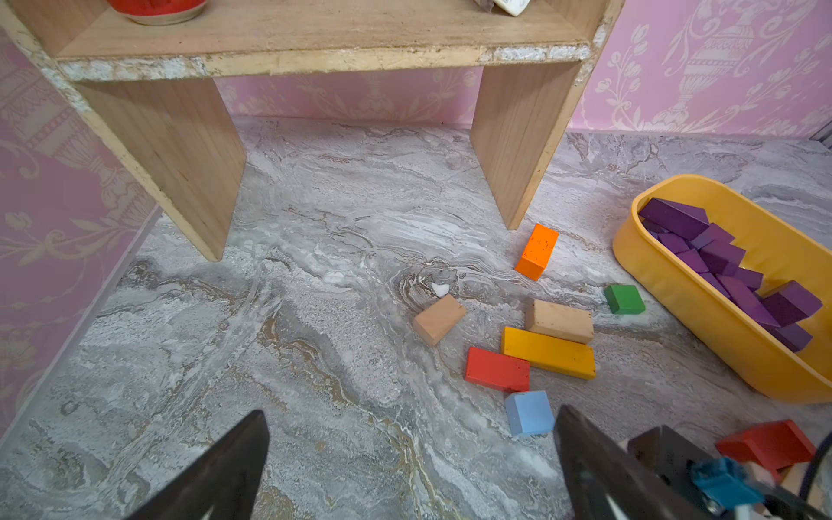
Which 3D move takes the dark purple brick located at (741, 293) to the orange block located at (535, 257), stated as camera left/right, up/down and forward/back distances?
left by 214 mm, up by 37 mm, forward by 26 mm

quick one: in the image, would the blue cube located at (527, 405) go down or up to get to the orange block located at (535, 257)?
up

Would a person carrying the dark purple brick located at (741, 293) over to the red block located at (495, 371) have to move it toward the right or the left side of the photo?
left

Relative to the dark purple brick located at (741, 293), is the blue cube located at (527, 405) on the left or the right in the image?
left

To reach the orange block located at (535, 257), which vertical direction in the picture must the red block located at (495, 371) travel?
up

